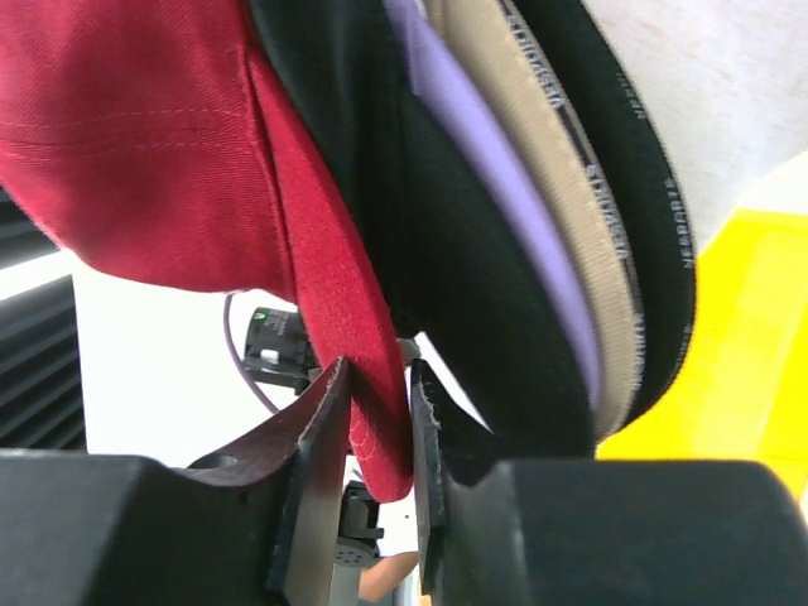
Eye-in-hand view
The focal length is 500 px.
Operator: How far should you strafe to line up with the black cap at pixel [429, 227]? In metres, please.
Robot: Right 0.013 metres.
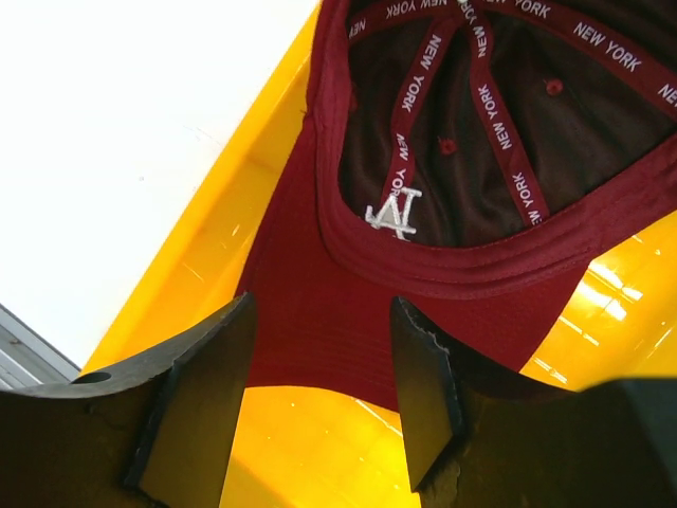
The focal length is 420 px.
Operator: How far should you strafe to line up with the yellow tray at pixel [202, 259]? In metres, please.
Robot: Left 0.066 metres.
